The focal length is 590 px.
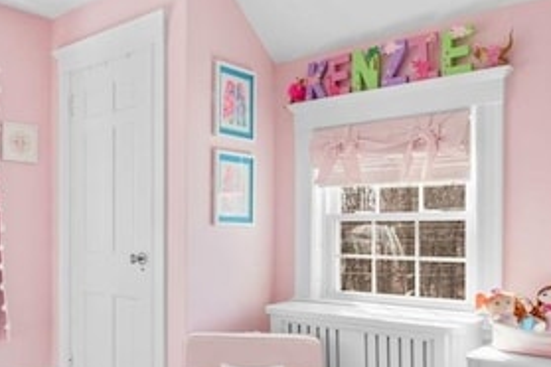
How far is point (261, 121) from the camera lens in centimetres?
356

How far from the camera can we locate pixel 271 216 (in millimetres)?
3599

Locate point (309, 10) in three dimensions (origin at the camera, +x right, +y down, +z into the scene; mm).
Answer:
(164, -928, 3307)

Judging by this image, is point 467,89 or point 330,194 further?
point 330,194

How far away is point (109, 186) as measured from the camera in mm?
3429

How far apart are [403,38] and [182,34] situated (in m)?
1.13

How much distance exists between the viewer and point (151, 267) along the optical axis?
3129 millimetres

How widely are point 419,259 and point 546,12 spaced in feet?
4.21

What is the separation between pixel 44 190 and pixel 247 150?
139 centimetres

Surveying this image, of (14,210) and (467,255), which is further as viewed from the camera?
(14,210)

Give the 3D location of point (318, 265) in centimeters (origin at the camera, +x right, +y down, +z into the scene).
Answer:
(24, 48, 348)

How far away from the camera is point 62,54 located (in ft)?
12.2

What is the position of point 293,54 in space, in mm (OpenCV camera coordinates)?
(87, -756, 3581)

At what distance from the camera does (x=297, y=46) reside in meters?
3.52

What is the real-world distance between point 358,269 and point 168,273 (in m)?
1.08

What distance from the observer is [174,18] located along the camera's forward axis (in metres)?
3.13

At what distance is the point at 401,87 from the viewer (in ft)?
10.3

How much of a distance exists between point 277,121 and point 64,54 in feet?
4.69

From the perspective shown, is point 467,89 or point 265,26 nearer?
point 467,89

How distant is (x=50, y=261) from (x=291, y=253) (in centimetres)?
157

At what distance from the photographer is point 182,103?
3055 millimetres
